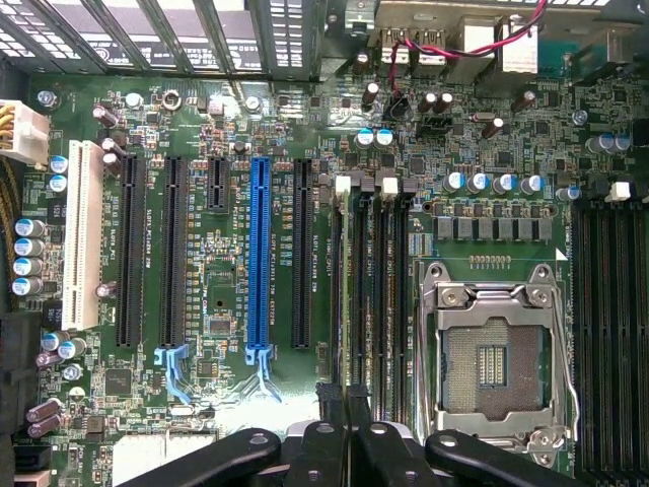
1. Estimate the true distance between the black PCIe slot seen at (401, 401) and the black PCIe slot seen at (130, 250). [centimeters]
approx. 15.0 centimetres
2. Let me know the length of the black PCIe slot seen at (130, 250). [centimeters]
approx. 9.0 centimetres
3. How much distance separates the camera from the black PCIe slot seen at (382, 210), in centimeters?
approx. 19.7 centimetres
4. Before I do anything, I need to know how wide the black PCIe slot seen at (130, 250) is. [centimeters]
approx. 1.2 centimetres
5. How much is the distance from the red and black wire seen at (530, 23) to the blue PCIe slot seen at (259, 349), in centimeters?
approx. 18.8 centimetres
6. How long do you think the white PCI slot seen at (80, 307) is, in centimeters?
approx. 8.5 centimetres
